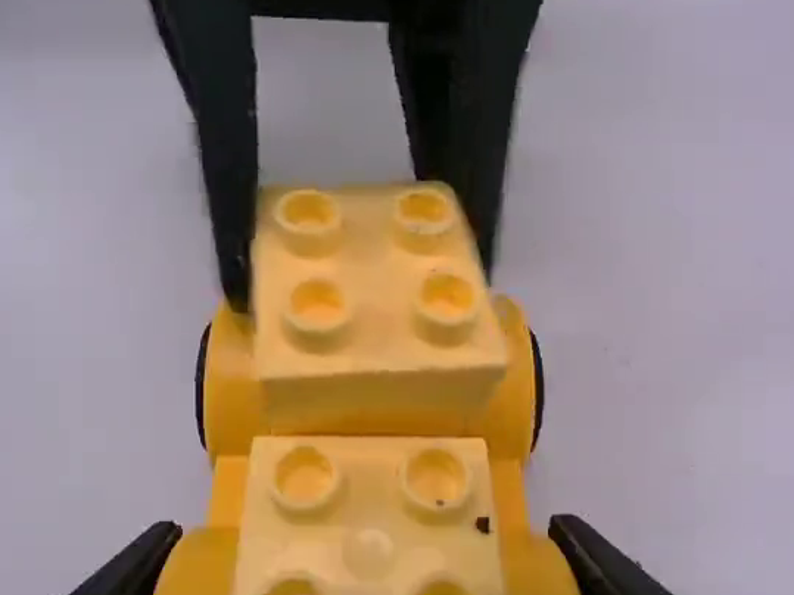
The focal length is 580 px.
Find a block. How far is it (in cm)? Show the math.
Position in the image: (370, 576)
Edges: (236, 561), (500, 561)
Apparent size = 500 − 236 = 264 px
True size ≈ 3.1 cm
Depth = focal length × true size / apparent size = 580 × 3.1 / 264 = 6.8 cm
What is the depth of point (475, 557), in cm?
6.9
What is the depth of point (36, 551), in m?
0.109
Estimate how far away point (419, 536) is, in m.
0.070
